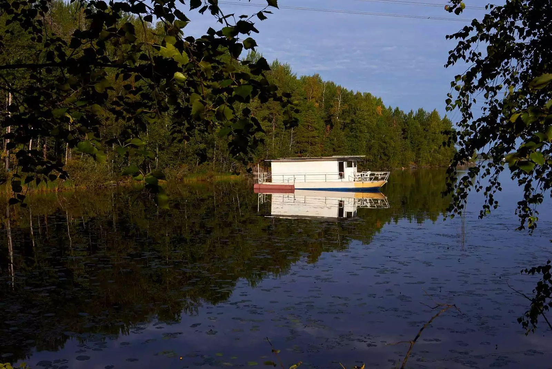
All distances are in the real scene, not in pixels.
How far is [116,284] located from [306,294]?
445cm

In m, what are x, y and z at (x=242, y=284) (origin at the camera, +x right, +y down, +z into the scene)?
(-0.79, 2.38, 11.84)

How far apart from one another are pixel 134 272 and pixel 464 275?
8.39 metres

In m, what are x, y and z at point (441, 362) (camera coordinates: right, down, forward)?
(2.45, 2.64, 7.39)

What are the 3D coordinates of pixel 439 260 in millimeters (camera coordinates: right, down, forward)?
(4727, 2187, 14367)

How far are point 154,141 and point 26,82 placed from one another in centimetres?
1927

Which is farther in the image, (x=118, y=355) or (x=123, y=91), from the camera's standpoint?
(x=118, y=355)

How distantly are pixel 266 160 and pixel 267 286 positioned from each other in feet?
101

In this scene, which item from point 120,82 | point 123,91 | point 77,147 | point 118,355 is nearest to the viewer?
point 77,147

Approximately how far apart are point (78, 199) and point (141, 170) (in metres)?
32.3

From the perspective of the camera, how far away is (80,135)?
4.25 m

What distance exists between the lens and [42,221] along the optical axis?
21.9m

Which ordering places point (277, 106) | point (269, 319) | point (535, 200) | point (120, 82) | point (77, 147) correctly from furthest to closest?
point (277, 106) > point (120, 82) > point (269, 319) > point (535, 200) > point (77, 147)

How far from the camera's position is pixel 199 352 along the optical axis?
779 centimetres

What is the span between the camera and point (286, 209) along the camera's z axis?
92.4 feet

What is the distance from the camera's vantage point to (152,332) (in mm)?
8688

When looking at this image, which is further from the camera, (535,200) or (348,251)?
(348,251)

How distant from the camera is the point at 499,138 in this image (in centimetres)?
539

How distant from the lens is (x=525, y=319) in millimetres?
8992

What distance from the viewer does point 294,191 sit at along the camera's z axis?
4231cm

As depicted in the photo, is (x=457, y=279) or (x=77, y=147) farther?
(x=457, y=279)

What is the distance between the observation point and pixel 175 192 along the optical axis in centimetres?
3881

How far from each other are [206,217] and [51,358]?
16.4m
